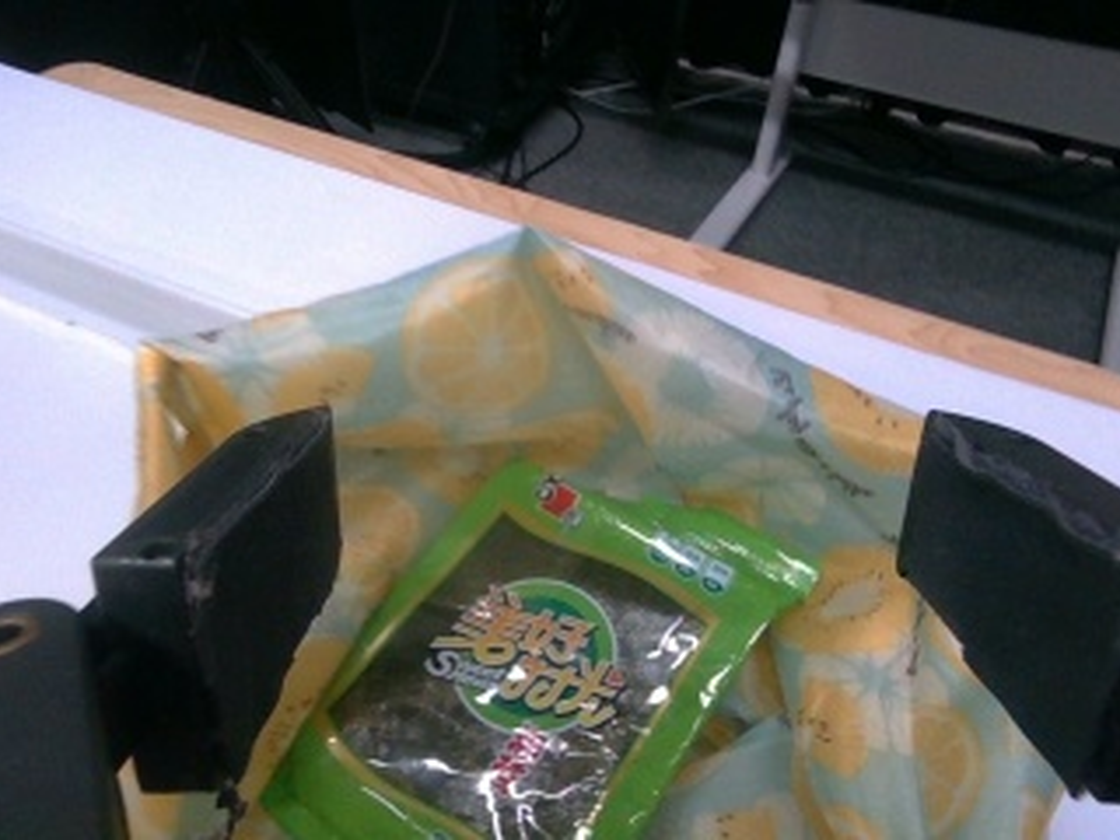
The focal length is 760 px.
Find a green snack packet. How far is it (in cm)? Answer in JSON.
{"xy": [533, 677], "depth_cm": 22.9}
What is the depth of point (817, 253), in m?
1.603
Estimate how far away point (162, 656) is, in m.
0.065
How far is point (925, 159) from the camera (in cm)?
191.3
